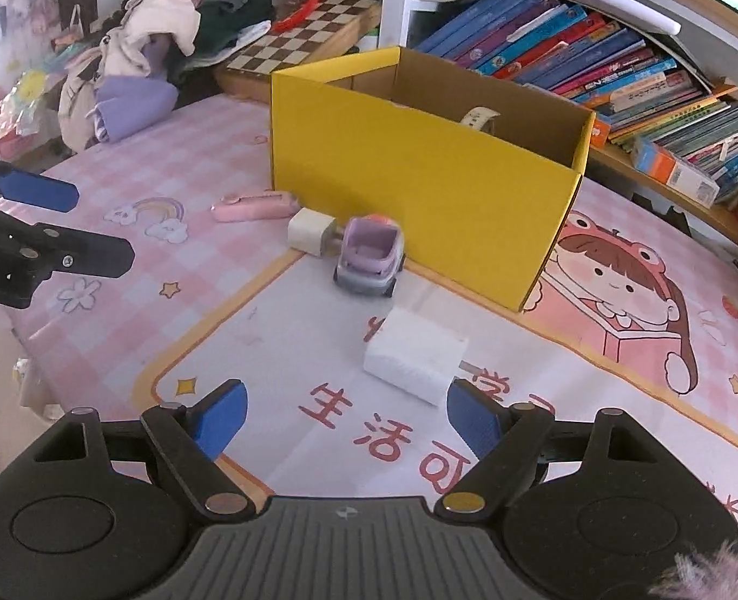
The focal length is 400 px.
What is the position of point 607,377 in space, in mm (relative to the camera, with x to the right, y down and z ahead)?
(174, 57, 254)

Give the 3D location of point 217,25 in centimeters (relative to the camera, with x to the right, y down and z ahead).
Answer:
(-24.6, -45.8, 52.7)

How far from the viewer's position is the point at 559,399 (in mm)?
238

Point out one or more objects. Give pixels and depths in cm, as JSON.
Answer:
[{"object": "pink case", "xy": [255, 206], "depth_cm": 32.2}, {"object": "larger white charger", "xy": [415, 363], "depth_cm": 21.3}, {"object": "purple toy truck", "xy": [370, 257], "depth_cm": 27.2}, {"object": "yellow cardboard box", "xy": [412, 173], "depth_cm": 26.4}, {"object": "small white cube charger", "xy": [308, 230], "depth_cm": 29.1}]

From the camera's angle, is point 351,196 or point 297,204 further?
point 297,204

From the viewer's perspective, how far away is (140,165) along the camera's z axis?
385 millimetres

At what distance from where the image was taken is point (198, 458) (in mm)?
66

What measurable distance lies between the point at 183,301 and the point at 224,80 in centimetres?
44.9

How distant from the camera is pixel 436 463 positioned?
20.3 cm

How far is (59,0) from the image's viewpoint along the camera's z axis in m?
1.306

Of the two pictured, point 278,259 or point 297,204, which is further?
point 297,204

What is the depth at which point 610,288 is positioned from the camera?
325 mm

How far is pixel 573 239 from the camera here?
37.3cm

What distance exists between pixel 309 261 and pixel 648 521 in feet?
0.917

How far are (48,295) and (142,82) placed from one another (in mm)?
360

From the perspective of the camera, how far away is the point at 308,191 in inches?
12.98

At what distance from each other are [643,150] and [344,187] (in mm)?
443

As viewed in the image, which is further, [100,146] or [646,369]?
[100,146]
